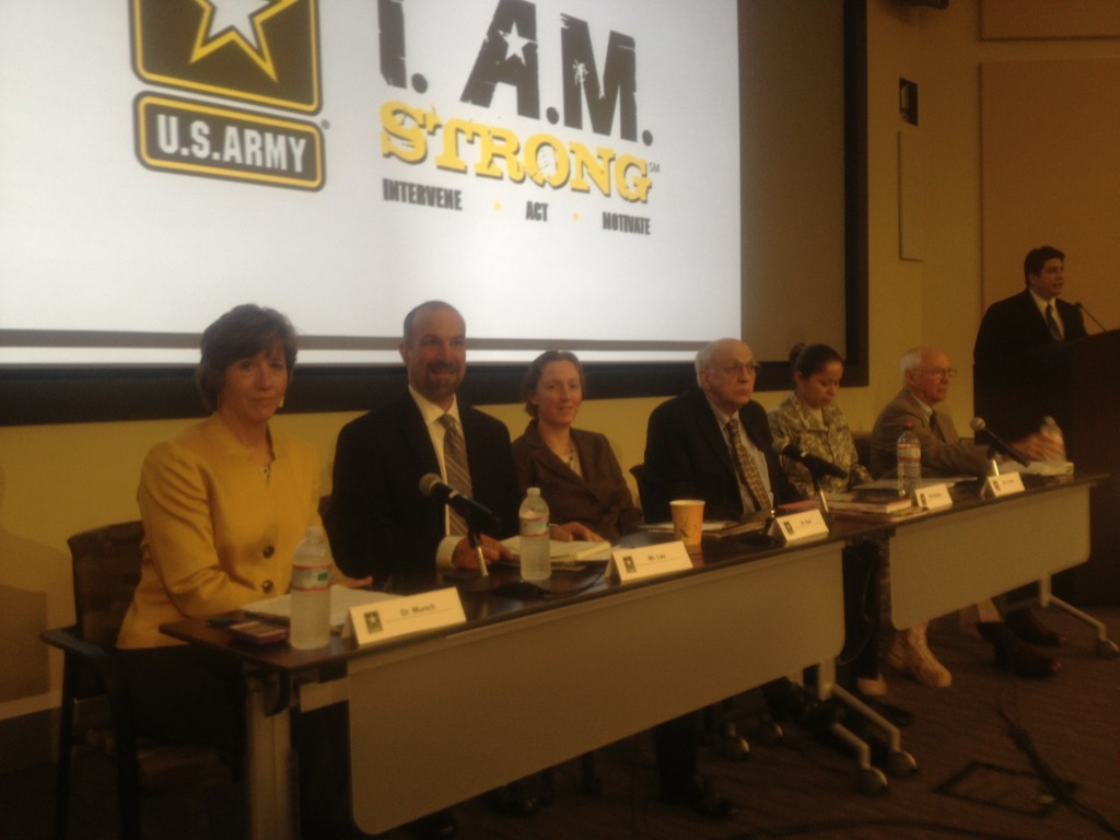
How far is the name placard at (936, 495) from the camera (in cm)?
281.4
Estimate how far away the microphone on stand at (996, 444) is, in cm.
342.2
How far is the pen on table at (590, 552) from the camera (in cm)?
211.2
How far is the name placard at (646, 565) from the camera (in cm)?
196.8
